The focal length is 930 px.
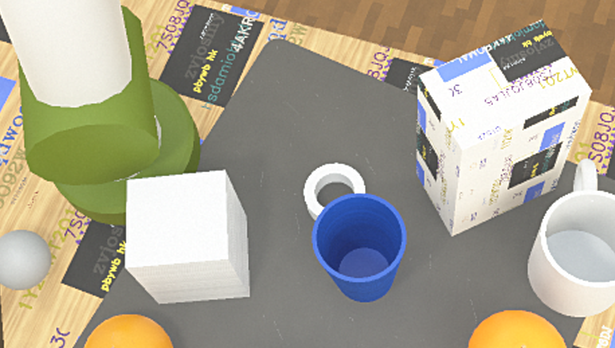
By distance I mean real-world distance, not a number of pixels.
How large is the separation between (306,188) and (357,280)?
0.415 ft

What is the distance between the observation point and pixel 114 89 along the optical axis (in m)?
0.64

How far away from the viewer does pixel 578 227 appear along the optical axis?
2.370 feet

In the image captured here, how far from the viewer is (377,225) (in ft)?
2.28

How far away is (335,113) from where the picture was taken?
31.16 inches

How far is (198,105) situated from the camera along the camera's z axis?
80.9cm

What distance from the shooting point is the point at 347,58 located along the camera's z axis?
0.81 meters

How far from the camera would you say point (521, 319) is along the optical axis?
0.65 metres

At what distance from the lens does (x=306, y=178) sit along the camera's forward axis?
2.530 ft

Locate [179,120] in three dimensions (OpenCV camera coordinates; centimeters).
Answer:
(-10.6, -4.4, 76.4)

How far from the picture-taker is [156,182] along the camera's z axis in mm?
673

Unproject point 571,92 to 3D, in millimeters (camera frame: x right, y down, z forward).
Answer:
(165, -51, 595)

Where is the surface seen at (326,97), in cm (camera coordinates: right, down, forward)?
(1.7, -6.5, 79.8)
